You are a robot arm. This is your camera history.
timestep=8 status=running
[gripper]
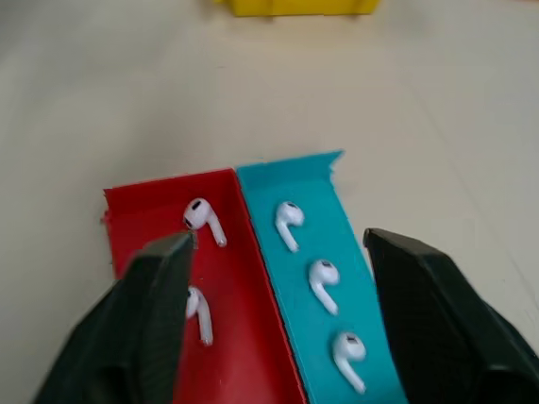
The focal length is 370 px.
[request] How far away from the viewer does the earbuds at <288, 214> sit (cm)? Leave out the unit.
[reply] 24.0
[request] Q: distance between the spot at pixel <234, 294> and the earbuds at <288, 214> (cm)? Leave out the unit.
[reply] 6.0
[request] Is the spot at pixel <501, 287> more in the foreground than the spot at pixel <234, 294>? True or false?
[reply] False
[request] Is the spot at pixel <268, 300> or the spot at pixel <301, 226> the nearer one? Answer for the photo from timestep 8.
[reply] spot at pixel <268, 300>
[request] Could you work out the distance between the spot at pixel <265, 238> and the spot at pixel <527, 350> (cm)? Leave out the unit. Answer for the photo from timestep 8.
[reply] 18.1
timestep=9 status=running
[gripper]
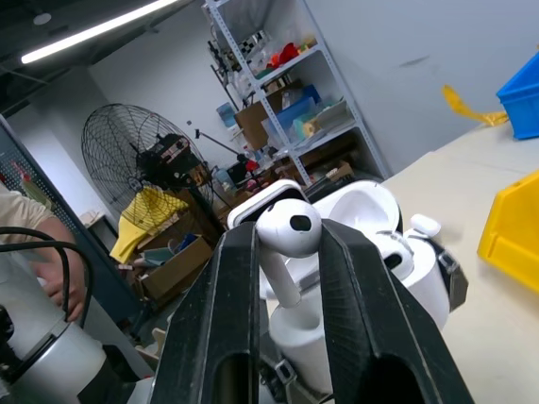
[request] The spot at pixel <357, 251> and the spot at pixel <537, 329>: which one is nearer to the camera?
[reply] spot at pixel <357, 251>
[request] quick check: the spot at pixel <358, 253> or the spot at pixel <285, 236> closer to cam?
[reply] spot at pixel <358, 253>
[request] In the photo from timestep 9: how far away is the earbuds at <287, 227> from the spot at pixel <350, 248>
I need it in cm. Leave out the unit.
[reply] 2.2
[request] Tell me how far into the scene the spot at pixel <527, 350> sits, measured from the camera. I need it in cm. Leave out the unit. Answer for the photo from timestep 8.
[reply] 6.2
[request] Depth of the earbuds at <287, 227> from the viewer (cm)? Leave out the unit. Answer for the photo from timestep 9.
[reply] 9.6
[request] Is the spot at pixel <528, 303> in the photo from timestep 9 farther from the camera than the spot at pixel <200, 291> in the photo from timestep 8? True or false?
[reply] True
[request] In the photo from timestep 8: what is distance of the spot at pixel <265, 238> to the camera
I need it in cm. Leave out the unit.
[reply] 23.7
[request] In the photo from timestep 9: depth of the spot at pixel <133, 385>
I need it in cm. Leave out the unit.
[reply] 30.6
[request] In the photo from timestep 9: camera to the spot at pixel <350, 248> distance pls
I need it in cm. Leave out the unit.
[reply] 7.7
